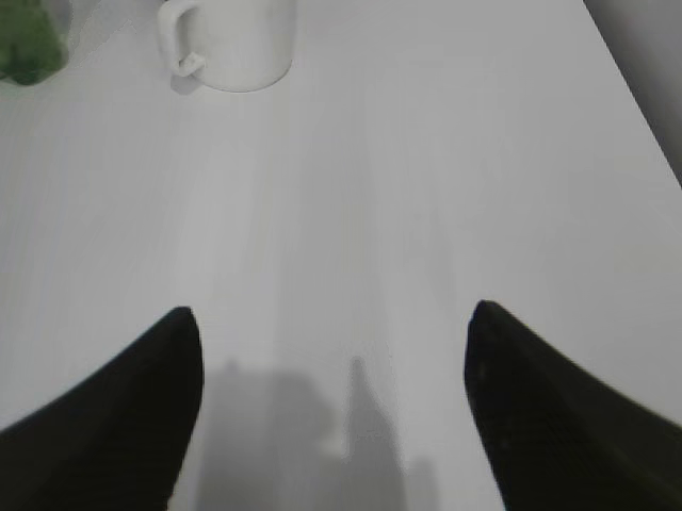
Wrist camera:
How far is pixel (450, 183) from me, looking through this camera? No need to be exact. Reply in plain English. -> Pixel (450, 183) sits 27 cm from the camera.
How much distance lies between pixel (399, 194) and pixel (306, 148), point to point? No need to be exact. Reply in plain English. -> The estimated distance from pixel (306, 148) to pixel (399, 194) is 6 cm.
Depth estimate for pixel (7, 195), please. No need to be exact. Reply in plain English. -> The range from the camera to pixel (7, 195) is 24 cm.
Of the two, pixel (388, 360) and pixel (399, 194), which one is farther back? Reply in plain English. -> Of pixel (388, 360) and pixel (399, 194), the more distant from the viewpoint is pixel (399, 194).
